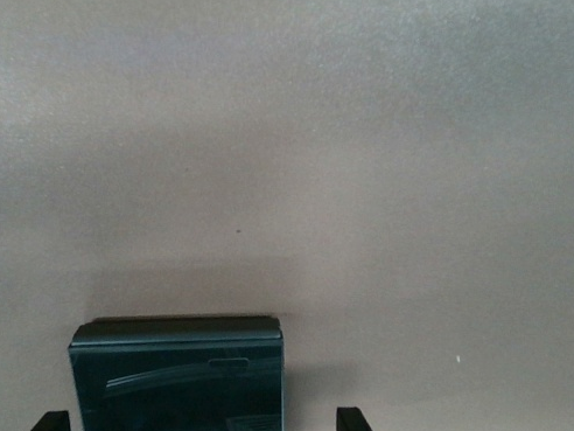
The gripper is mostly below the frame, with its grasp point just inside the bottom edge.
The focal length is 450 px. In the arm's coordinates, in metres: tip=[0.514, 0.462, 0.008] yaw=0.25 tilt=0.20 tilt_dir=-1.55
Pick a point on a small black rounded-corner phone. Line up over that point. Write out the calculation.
Small black rounded-corner phone: at (181, 421)
Going straight down, the gripper lands at: (204, 417)
Error right in the image ≈ -0.007 m
Error up in the image ≈ 0.006 m
Image right, in the arm's axes = (cos(yaw), sin(yaw)) = (cos(0.25), sin(0.25)) = (0.969, 0.247)
Image up, in the arm's axes = (-sin(yaw), cos(yaw)) = (-0.247, 0.969)
Move = error right × image right + error up × image up = -0.007 × (0.969, 0.247) + 0.006 × (-0.247, 0.969) = (-0.008, 0.004) m
Target = tip + move = (0.514, 0.462) + (-0.008, 0.004) = (0.506, 0.466) m
Distance to move = √((-0.008)² + 0.004²) = 0.009 m
Lined up before moving (within 0.02 m)? 0.009 < 0.02, so yes
